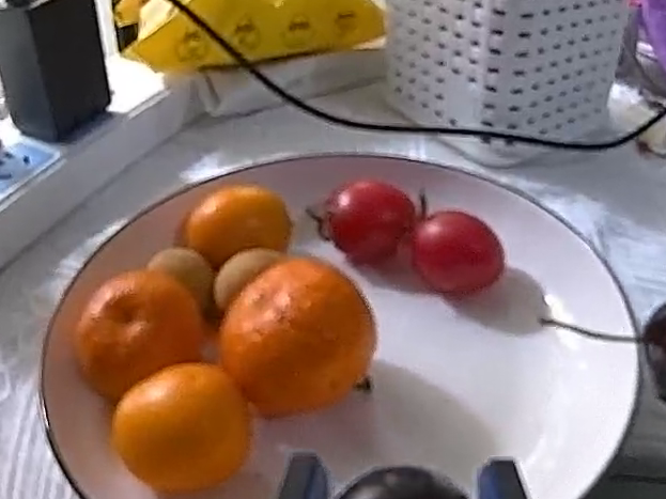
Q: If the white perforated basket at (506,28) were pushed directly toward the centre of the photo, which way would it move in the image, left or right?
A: left
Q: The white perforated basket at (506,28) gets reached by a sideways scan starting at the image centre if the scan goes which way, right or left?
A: right
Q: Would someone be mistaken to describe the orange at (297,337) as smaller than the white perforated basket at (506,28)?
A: no
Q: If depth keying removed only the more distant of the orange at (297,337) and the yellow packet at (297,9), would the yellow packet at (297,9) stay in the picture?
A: no
